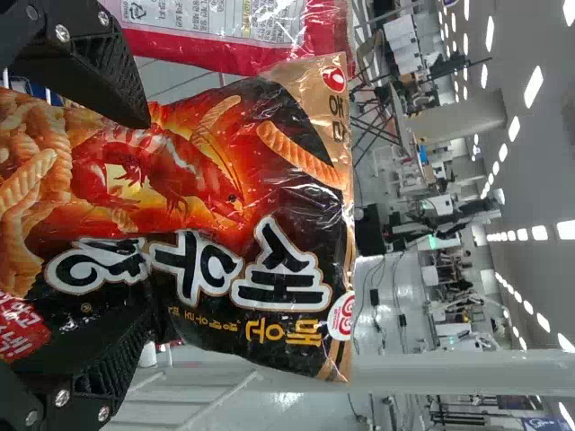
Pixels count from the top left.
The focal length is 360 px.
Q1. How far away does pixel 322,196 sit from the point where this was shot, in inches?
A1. The depth is 6.5 inches.

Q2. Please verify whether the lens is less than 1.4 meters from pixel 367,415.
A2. no

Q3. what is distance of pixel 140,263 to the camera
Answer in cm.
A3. I'd estimate 17.9 centimeters.

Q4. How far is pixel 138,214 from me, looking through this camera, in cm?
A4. Pixel 138,214 sits about 15.6 centimeters away.

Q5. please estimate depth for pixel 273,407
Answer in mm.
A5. Close to 2040 millimeters.

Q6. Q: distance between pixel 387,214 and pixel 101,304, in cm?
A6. They're about 456.1 centimeters apart.

